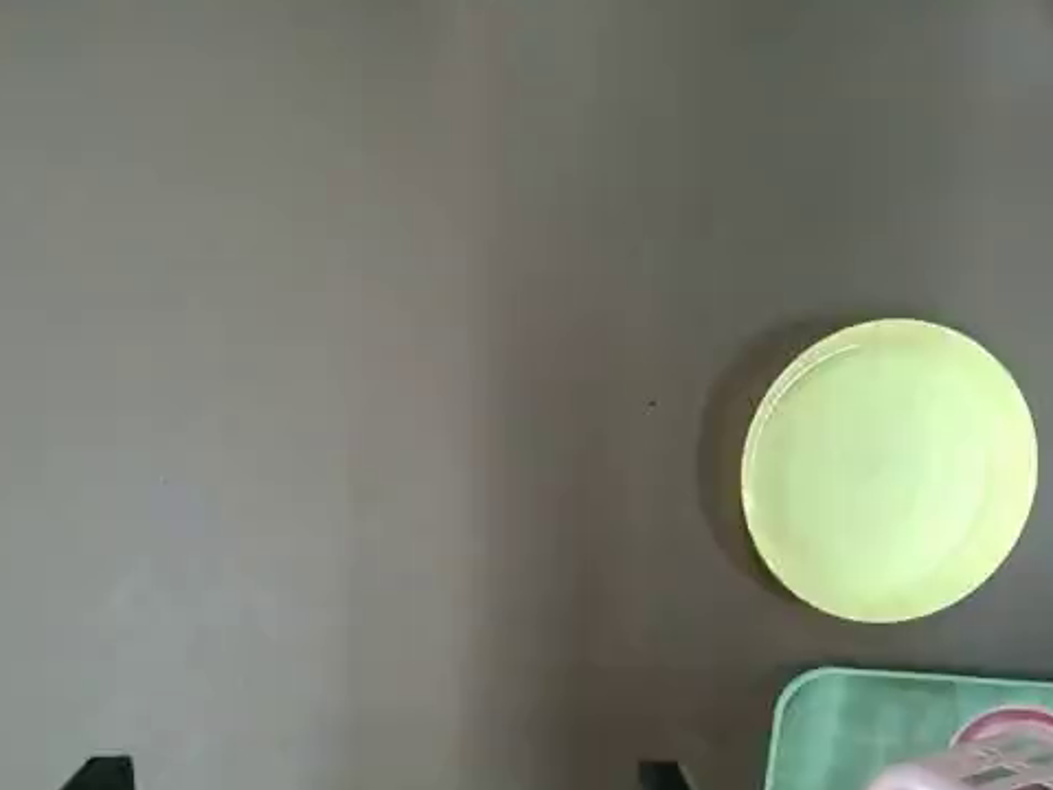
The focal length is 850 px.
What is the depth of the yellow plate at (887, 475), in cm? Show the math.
Real span ≈ 18.3 cm
Opposite edges: (889, 321), (889, 619)
Span in pixels = 619 − 321 = 298 px
Depth = focal length × real span / span in pixels = 850 × 18.3 / 298 = 52.2 cm
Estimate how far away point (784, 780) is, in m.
0.547
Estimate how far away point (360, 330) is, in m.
0.511
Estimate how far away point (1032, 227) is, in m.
0.518
